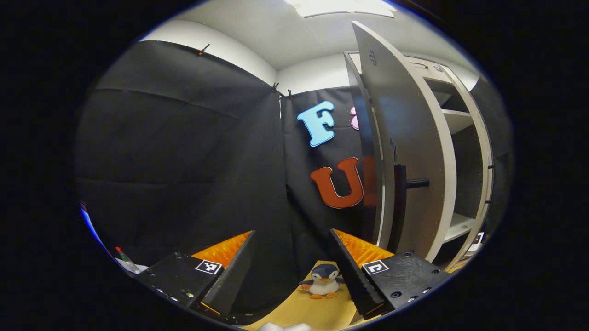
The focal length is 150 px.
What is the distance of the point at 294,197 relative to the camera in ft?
3.39

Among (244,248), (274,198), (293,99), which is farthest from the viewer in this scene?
(293,99)

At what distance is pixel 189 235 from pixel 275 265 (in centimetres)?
66.2

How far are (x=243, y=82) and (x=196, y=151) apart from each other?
1.742 ft

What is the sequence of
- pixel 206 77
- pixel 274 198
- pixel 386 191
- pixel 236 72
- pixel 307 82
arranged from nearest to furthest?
pixel 386 191 < pixel 206 77 < pixel 236 72 < pixel 274 198 < pixel 307 82

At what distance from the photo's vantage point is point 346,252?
9.5 centimetres

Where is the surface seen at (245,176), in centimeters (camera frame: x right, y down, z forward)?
(-26.6, 4.9, 73.7)

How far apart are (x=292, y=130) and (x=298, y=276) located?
1432 millimetres

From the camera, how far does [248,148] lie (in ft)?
2.48

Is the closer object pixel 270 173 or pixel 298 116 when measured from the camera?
pixel 270 173

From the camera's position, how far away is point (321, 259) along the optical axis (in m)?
0.96

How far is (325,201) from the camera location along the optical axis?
0.98m

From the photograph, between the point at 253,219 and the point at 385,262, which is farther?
the point at 253,219

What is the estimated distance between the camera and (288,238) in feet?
3.29

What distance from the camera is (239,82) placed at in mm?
664

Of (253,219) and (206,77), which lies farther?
(253,219)

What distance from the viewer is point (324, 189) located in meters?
0.98

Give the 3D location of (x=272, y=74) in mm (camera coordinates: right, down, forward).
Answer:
(-313, -1339, 1504)

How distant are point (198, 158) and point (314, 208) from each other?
0.80 metres

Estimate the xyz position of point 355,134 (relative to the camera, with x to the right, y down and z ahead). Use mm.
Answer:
(380, -255, 912)

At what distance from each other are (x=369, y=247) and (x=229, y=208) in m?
0.67

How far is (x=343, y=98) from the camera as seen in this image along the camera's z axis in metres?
0.94

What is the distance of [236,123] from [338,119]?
66.1 cm
